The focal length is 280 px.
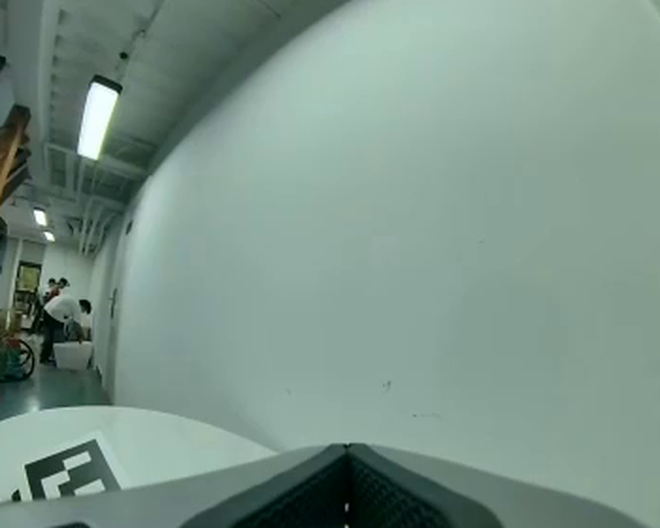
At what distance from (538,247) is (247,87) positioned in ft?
4.44

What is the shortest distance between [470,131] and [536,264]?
25.5 centimetres

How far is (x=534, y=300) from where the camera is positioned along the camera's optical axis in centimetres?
31.5

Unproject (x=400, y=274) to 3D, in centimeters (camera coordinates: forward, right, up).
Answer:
(46.0, 11.6, -1.6)

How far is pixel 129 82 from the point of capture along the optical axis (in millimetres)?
1711

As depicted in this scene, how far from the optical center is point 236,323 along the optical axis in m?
0.76

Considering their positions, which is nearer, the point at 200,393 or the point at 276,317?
the point at 276,317

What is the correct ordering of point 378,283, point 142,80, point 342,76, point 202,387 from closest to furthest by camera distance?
1. point 378,283
2. point 342,76
3. point 202,387
4. point 142,80

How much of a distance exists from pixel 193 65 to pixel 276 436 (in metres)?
2.15

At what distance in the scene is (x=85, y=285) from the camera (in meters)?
4.66

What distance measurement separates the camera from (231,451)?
0.51 meters

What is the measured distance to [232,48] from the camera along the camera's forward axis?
1513 millimetres

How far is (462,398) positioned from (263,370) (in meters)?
0.46

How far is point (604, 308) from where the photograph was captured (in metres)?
0.25

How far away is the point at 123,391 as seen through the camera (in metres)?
1.65

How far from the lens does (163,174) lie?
76.73 inches

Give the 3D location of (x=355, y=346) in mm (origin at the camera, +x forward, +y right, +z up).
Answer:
(484, 44, -143)

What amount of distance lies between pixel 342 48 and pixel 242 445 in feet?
3.61

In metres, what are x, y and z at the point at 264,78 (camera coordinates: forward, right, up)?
(1.106, -0.276, 0.783)

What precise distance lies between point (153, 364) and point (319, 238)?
45.75 inches

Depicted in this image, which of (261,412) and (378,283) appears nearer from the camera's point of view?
(378,283)

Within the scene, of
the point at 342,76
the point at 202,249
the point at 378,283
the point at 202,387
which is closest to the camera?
the point at 378,283
